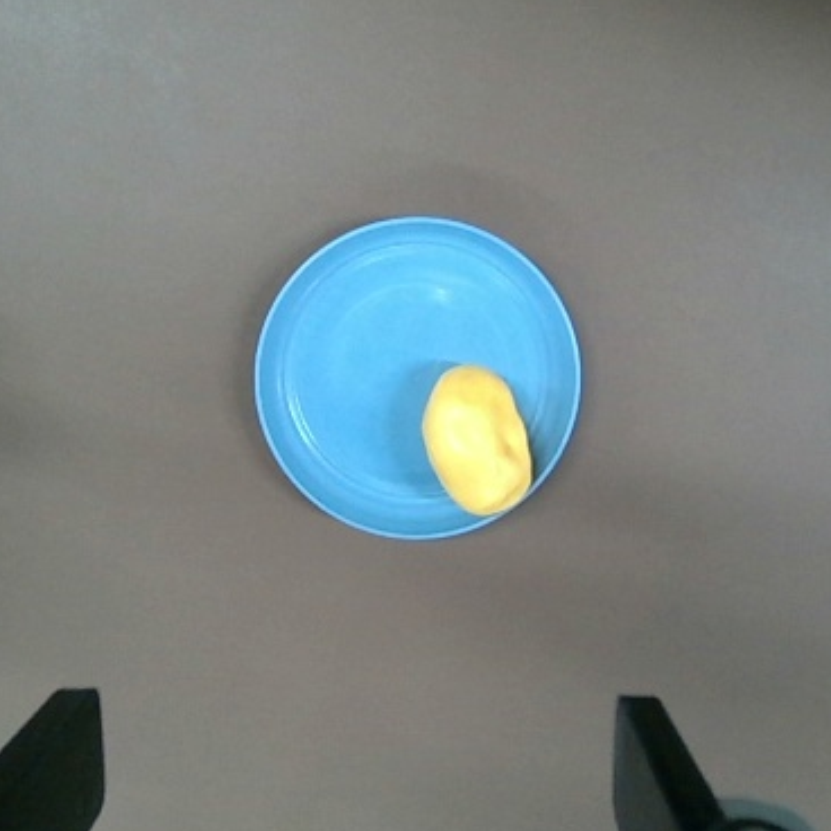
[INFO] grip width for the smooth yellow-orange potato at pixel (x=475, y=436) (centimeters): 6
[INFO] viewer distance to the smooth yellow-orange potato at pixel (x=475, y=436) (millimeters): 505
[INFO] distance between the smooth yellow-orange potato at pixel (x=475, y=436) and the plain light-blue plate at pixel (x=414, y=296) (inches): 4
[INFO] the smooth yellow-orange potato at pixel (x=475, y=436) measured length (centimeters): 9
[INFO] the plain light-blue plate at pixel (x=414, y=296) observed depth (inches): 21
